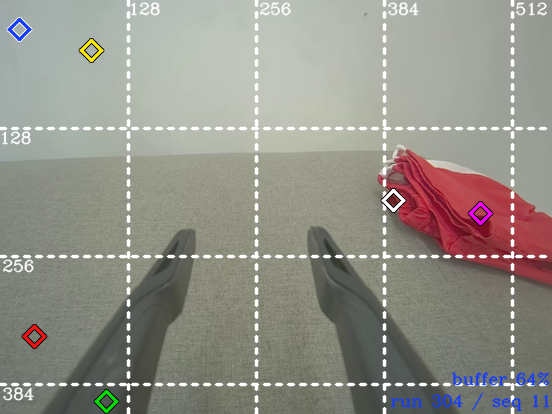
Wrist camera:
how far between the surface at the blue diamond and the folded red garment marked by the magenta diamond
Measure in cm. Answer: About 75.3cm, straight-line.
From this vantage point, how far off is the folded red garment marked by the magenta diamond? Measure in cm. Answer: About 24.2cm from the camera.
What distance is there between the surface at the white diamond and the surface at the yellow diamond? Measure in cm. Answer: ~58.5cm
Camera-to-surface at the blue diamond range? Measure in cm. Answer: Roughly 48.3cm.
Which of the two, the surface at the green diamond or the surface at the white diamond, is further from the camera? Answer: The surface at the white diamond is the farther one.
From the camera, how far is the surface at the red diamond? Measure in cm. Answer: Roughly 17.3cm from the viewpoint.
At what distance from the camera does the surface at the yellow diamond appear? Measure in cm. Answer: About 51.5cm.
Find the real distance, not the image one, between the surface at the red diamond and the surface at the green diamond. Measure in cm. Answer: Somewhere around 18.7cm.
